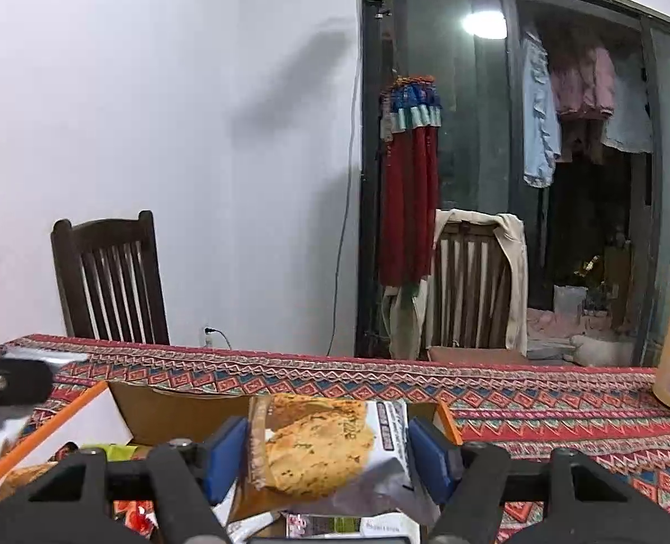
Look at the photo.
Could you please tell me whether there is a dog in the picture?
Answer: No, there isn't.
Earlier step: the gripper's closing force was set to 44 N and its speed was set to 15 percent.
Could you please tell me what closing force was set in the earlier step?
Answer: 44 N
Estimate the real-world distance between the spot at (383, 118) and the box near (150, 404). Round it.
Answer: They're about 1.3 metres apart.
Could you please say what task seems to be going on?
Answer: Moving a packaged snack with a gripper
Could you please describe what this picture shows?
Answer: A gripper holds a packaged snack above an open box on a table with a patterned red cloth, with wooden chairs and hanging clothes in the background.
